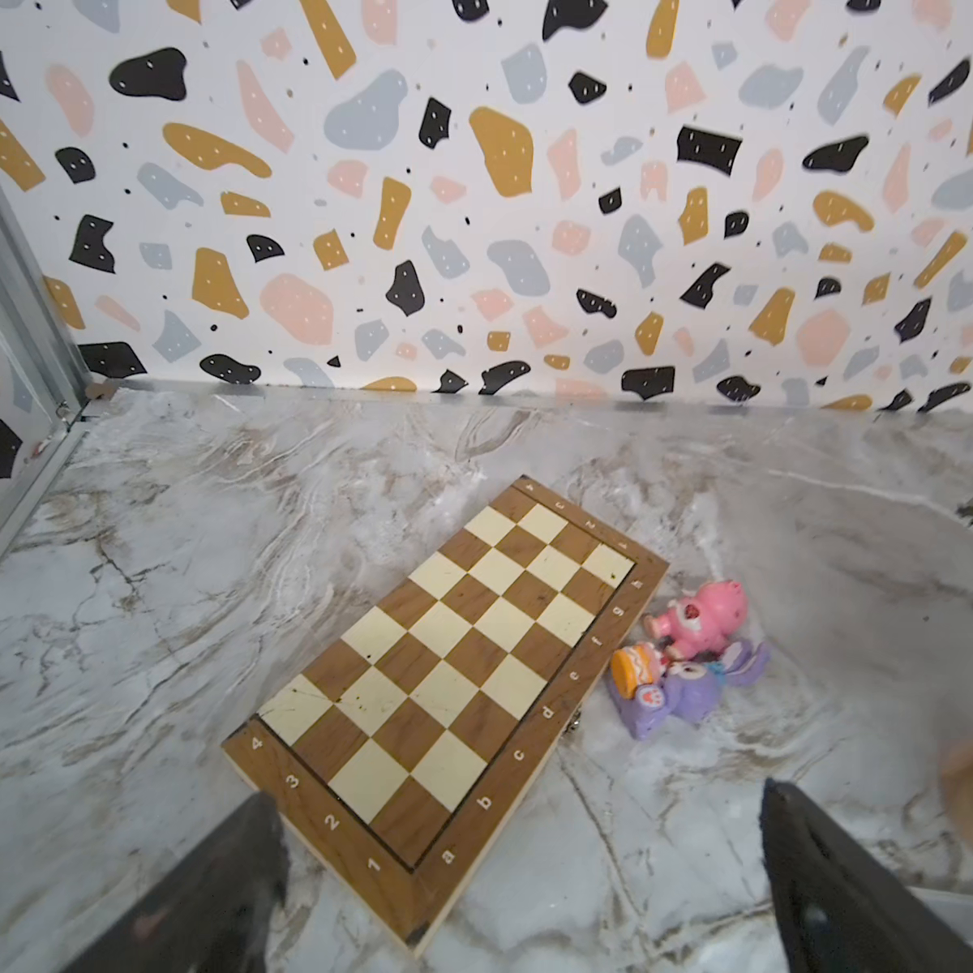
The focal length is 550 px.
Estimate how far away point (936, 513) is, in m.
0.475
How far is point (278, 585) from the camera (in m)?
0.346
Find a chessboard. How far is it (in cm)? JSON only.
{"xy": [397, 752], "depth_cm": 25.7}
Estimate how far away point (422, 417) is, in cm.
48.0
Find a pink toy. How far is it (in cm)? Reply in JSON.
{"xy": [700, 619], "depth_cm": 33.1}
